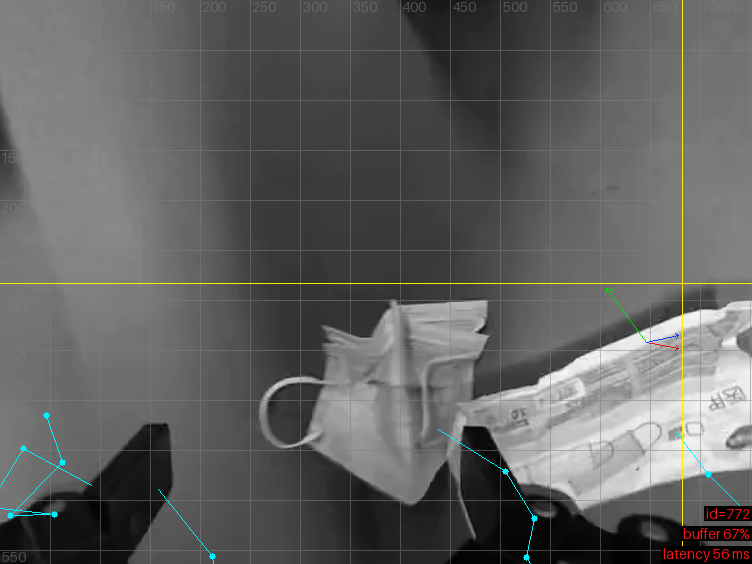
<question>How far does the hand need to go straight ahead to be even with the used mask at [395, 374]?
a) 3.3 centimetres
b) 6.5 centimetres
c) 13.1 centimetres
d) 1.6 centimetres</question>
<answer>c</answer>
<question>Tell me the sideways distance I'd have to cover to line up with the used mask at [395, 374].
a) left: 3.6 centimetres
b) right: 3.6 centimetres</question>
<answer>b</answer>
